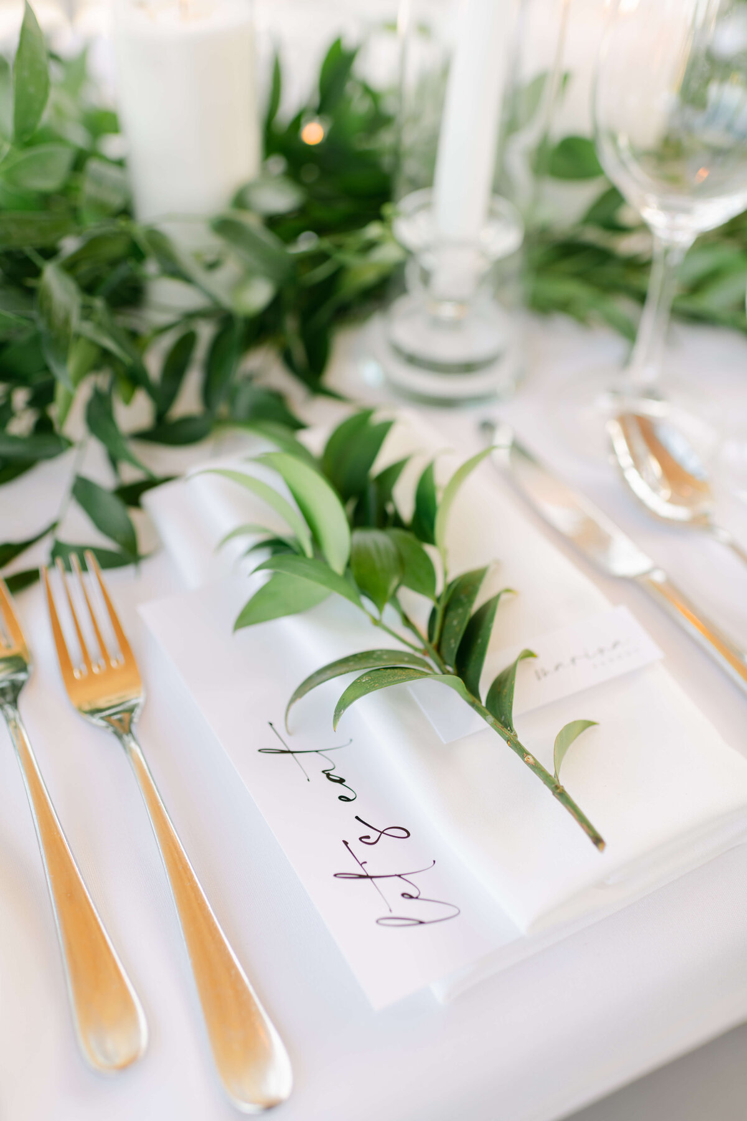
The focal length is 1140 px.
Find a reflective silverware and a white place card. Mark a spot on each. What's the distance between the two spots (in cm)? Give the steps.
Reflective silverware: pixel (200, 928), depth ≈ 31.0 cm
White place card: pixel (332, 799), depth ≈ 33.5 cm
Offset in the image plane ≈ 4.6 cm
Depth offset = 33.5 - 31.0 = 2.5 cm
Distance = √(offset in the image plane² + depth offset²) = √(4.6² + 2.5²) = 5.2 cm
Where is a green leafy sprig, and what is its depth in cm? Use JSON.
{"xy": [378, 574], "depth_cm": 36.6}
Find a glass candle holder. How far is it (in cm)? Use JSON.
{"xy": [455, 307], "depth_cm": 54.0}
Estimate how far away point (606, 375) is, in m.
0.56
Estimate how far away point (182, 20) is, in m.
0.47
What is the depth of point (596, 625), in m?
0.38
